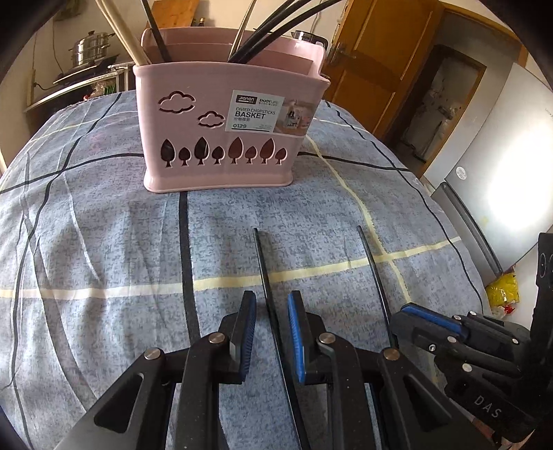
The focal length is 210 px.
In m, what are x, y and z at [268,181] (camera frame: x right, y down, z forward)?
(-0.005, -0.057, 0.196)

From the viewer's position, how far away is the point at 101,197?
13.8cm

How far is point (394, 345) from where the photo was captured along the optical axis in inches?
5.11

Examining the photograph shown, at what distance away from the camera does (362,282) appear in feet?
0.515

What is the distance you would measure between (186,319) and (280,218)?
0.107m

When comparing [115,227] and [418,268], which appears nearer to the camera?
[115,227]

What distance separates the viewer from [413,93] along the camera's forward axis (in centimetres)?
190.2

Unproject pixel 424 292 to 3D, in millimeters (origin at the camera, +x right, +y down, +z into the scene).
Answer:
(149, 50, 169)

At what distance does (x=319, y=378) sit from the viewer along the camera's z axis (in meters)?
0.065

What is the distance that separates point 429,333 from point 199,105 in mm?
216

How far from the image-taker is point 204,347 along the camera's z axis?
0.237 feet

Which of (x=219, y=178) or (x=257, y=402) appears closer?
(x=257, y=402)

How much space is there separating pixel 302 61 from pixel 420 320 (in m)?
0.229

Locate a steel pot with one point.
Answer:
[90, 48]

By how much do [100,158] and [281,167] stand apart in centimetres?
20.4

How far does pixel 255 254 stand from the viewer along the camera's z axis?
15.0 centimetres

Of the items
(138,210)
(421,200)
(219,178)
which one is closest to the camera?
(138,210)

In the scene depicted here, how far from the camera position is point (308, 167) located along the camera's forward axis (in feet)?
0.766

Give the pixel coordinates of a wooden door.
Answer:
(373, 65)
